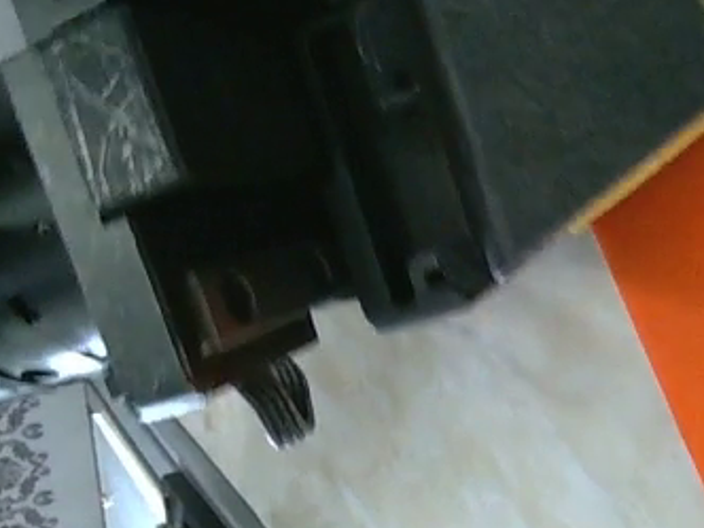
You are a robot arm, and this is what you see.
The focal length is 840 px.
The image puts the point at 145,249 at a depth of 94 mm.
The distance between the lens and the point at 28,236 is 130 mm.
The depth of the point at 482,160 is 101 mm.
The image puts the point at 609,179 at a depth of 95 mm.
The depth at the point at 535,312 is 189 mm.
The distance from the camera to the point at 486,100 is 99 mm.
